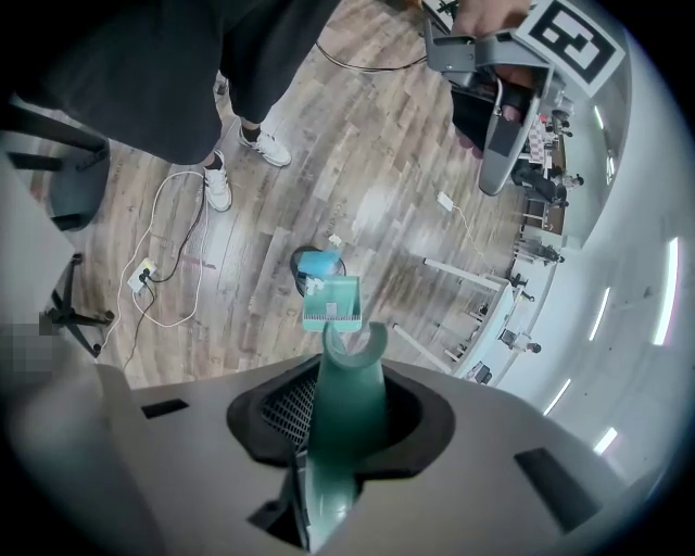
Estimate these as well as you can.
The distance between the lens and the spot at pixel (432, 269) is 1.539 m.
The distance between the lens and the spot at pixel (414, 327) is 1.767 m.
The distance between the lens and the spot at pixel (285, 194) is 0.738 m.
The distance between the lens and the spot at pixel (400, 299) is 1.437 m.
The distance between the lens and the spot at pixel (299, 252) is 0.841 m.
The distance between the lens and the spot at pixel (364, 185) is 0.907 m.
